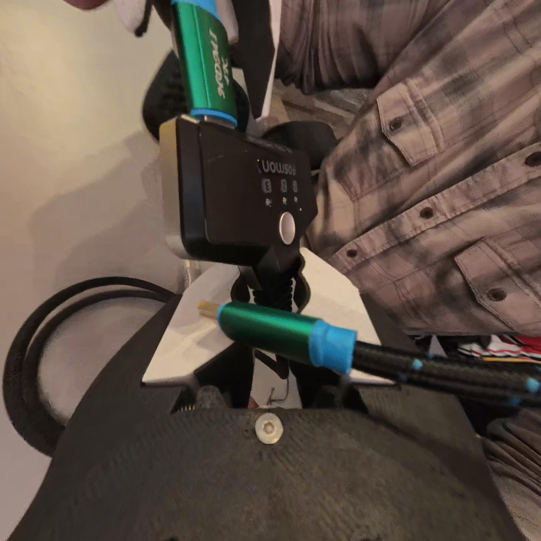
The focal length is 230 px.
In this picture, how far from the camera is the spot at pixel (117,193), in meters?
0.229 meters
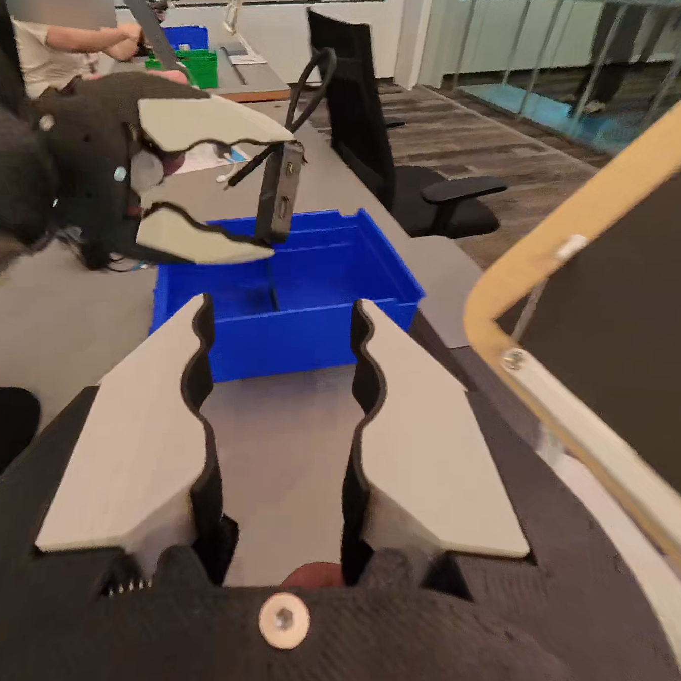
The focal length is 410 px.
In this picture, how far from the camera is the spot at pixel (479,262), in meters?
2.098 meters
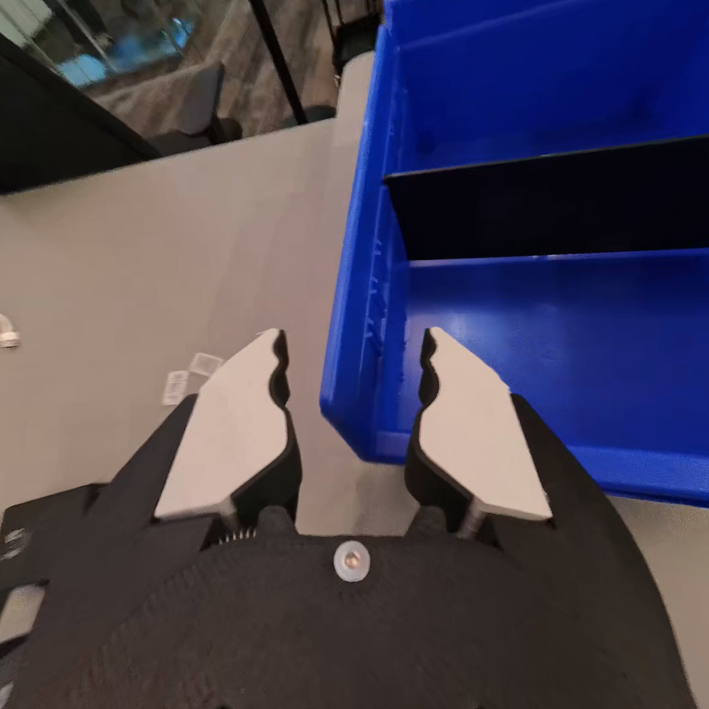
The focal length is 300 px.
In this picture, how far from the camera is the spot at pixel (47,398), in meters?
0.362 meters
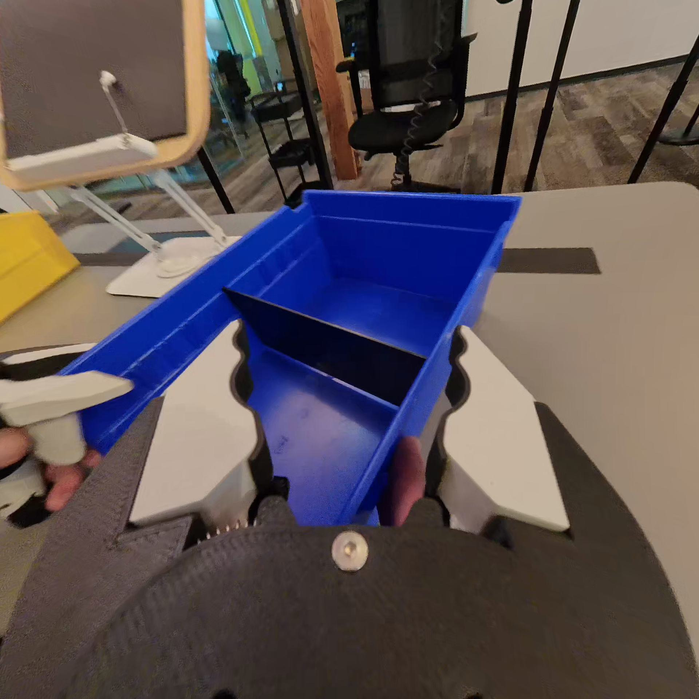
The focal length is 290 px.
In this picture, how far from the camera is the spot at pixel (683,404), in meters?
0.196 meters
